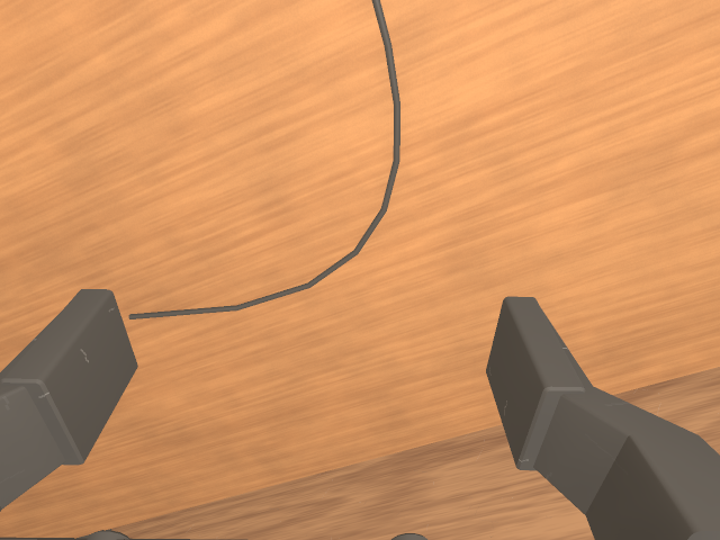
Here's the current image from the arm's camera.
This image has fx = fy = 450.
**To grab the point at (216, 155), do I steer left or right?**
Left.

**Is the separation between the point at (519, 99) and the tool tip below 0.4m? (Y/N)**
Y.

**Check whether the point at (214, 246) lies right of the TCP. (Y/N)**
N.

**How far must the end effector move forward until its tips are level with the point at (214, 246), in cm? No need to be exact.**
17cm.

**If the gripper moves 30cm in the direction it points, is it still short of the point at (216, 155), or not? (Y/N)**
N.

